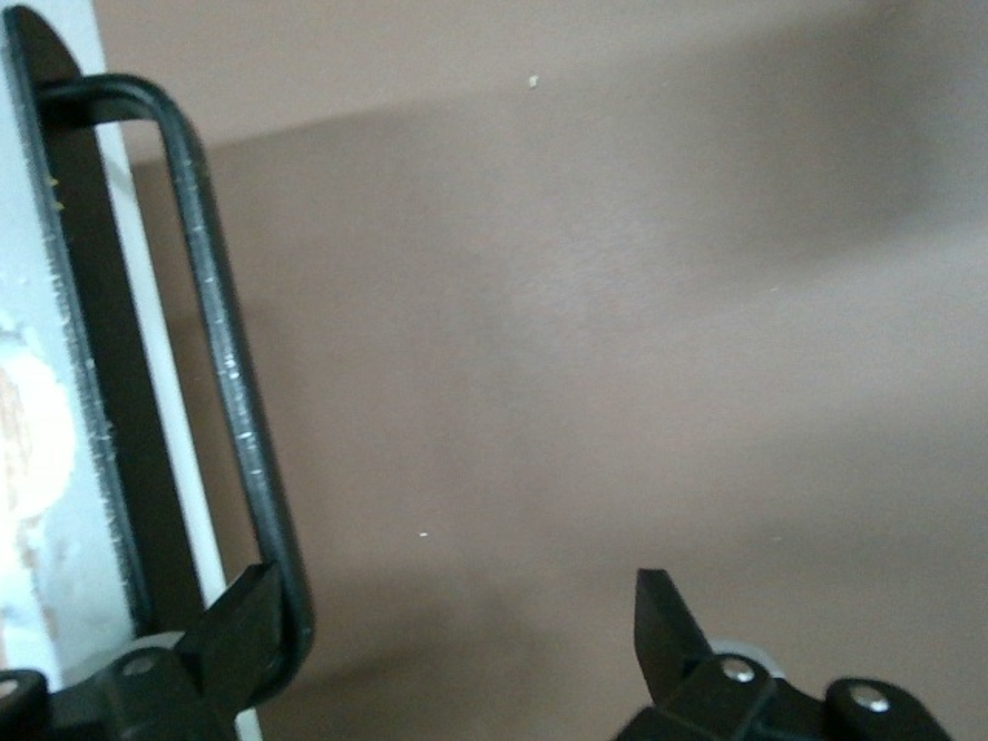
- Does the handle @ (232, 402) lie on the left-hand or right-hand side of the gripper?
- left
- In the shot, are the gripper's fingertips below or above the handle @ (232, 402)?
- below
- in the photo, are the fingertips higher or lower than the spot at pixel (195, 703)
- higher
